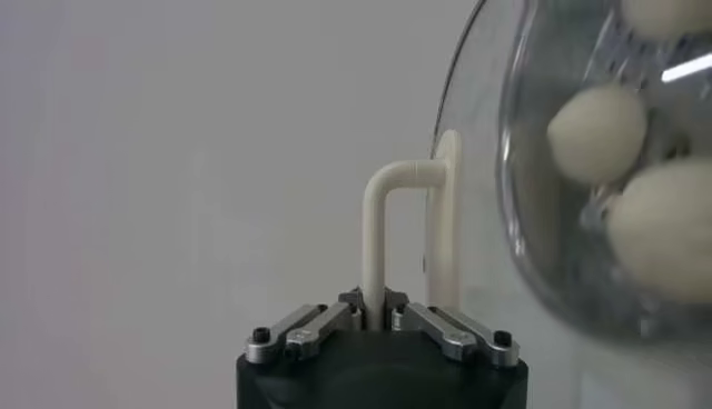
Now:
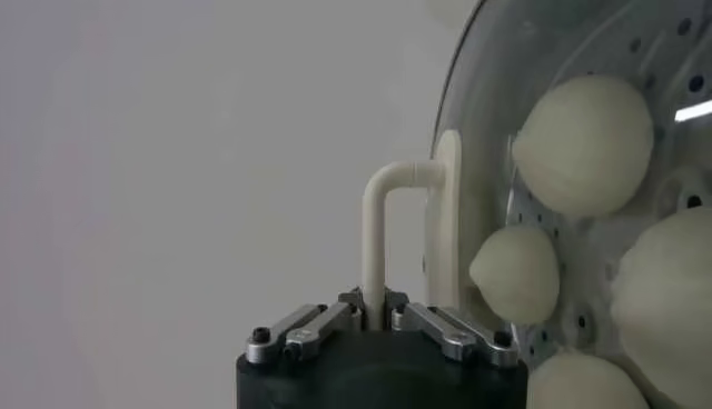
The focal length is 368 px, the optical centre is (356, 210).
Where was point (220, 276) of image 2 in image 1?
[277, 181]
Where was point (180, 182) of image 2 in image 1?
[246, 90]
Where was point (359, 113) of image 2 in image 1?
[420, 39]
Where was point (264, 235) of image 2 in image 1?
[321, 145]
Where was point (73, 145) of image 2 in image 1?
[148, 48]
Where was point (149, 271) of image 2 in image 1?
[210, 171]
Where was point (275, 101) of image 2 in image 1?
[340, 21]
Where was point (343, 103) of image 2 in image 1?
[405, 29]
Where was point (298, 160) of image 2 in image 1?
[359, 78]
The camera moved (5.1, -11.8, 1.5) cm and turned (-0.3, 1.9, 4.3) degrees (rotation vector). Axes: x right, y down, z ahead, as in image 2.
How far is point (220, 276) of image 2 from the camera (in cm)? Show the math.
Match in image 1: (277, 181)
Lens distortion: small
Corrected for the turn = (277, 181) rotated by (0.3, -1.9, -4.3) degrees = (262, 185)
Disparity in y = 185 − 276 = -91 px
Pixels from centre = 185 − 210 = -25 px
Depth = (focal length × move down − pixels from centre × move ahead) / disparity = (368 × (-11.8) − (-25) × 1.5) / (-91) = (-4342.4 − (-37.5)) / (-91) = -4304.9 / (-91) = 47.3 cm
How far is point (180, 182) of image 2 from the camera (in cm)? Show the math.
Match in image 1: (246, 90)
Lens distortion: small
Corrected for the turn = (246, 90) rotated by (0.3, -1.9, -4.3) degrees = (223, 96)
Disparity in y = 96 − 182 = -86 px
Pixels from centre = 96 − 210 = -114 px
Depth = (focal length × move down − pixels from centre × move ahead) / disparity = (368 × (-11.8) − (-114) × 1.5) / (-86) = (-4342.4 − (-171)) / (-86) = -4171.4 / (-86) = 48.5 cm
